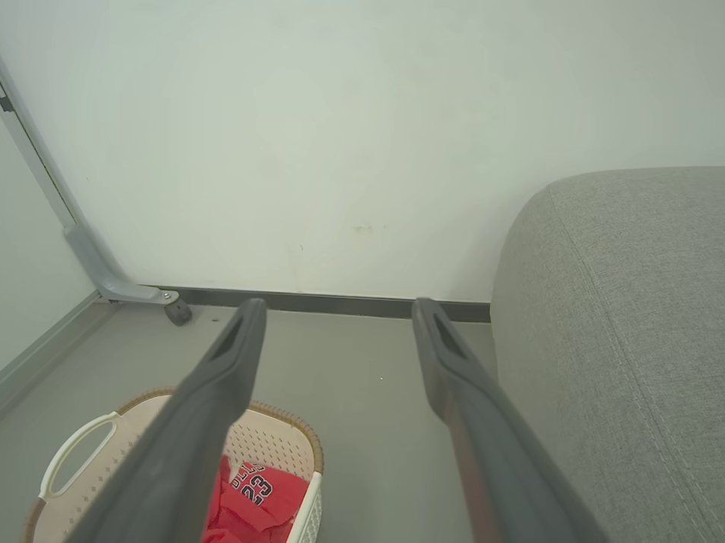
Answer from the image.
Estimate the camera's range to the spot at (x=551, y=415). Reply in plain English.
In this image, the depth of the spot at (x=551, y=415) is roughly 0.284 m.
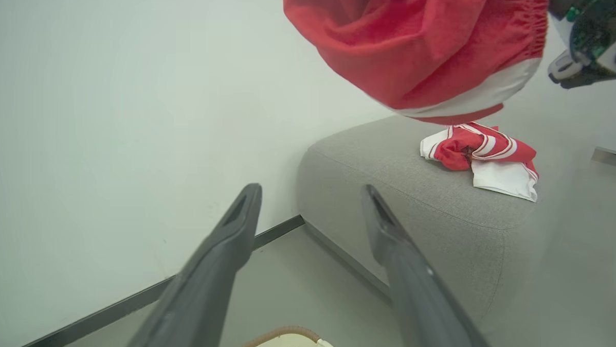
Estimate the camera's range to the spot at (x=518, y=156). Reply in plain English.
In this image, the depth of the spot at (x=518, y=156) is roughly 0.444 m.
